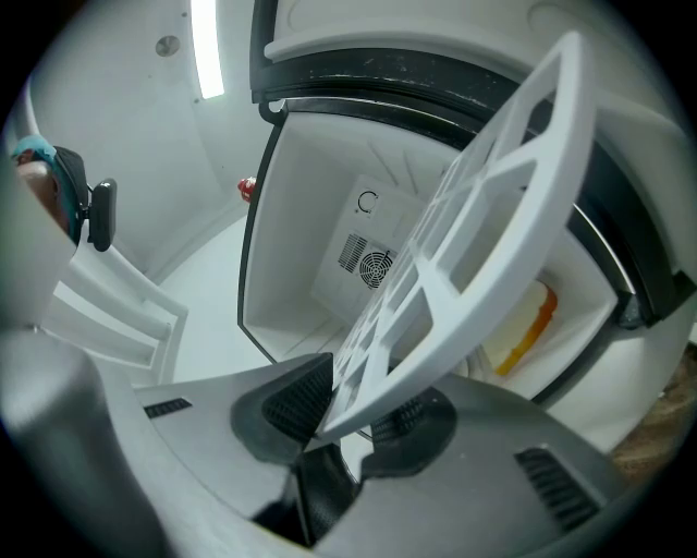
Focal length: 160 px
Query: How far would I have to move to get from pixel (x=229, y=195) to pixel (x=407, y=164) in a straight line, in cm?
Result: 243.6
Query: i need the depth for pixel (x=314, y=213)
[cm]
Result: 29.7
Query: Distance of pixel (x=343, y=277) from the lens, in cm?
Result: 40.7
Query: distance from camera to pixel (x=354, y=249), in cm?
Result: 37.7
